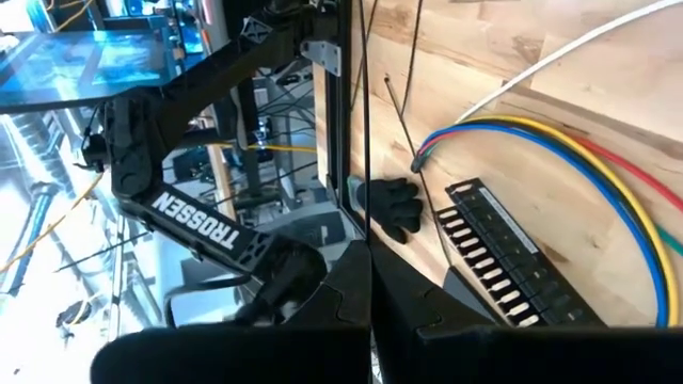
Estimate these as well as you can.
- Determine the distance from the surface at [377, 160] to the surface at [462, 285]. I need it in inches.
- 10.3 inches or so.
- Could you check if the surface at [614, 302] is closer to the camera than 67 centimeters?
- yes
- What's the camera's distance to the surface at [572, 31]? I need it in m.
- Roughly 0.267 meters.
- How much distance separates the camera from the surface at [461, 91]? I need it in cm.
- Roughly 39.2 centimeters from the viewpoint.
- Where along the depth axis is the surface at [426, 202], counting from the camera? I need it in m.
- I'd say 0.512 meters.
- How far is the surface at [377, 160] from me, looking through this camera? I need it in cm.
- Approximately 62.0 centimeters.
